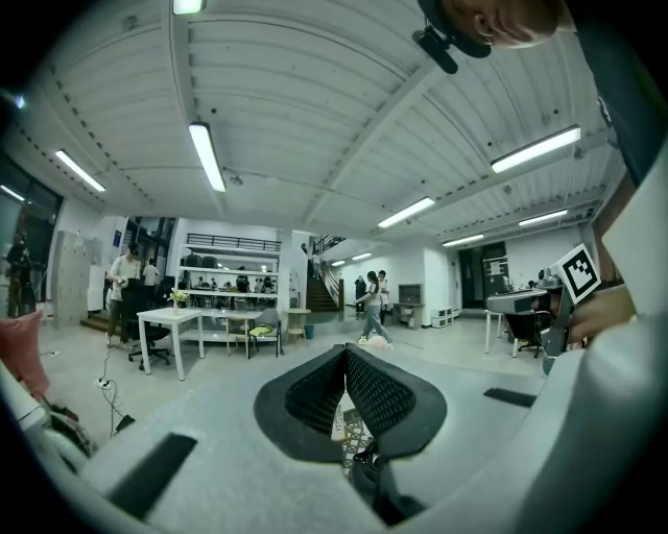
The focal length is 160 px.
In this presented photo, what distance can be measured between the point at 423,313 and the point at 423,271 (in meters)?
1.190

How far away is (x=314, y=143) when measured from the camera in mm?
1615

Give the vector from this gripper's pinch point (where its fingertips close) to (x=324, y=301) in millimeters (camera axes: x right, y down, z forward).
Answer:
(-538, 1191, 5473)

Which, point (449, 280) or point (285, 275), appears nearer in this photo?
point (285, 275)

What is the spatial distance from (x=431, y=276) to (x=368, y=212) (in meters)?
2.696

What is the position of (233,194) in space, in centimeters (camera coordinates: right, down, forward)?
(-199.4, -138.2, 250.7)

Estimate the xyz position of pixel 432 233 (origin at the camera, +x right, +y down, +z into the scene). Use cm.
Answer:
(285.4, -105.0, 435.4)

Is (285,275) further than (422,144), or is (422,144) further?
(285,275)

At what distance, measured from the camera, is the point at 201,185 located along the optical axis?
206.5 cm

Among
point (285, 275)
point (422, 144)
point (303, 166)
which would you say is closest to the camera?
point (422, 144)

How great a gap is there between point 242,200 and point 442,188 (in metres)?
3.757

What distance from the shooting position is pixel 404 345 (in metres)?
2.833

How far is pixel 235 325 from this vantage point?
7.192ft

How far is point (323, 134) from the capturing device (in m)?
1.486

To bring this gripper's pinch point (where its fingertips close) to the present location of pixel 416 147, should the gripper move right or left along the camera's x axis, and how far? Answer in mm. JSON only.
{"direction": "right", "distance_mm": 964}

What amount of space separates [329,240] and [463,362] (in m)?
5.204

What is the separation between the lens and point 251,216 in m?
3.214

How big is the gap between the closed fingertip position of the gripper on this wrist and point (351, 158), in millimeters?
2066

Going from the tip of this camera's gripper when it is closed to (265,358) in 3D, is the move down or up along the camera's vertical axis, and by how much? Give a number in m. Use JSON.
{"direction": "down", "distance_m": 1.352}

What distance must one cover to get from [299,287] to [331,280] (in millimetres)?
1205

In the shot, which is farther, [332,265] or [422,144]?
[332,265]

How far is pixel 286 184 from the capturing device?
93.71 inches

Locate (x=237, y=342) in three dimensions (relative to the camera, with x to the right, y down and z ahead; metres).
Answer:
(-1.764, 1.312, 2.324)

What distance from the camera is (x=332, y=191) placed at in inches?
90.47

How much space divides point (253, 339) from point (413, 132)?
3.751 meters

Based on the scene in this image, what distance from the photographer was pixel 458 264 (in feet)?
17.204

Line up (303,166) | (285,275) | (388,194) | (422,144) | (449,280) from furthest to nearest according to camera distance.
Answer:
(449,280) → (285,275) → (388,194) → (303,166) → (422,144)
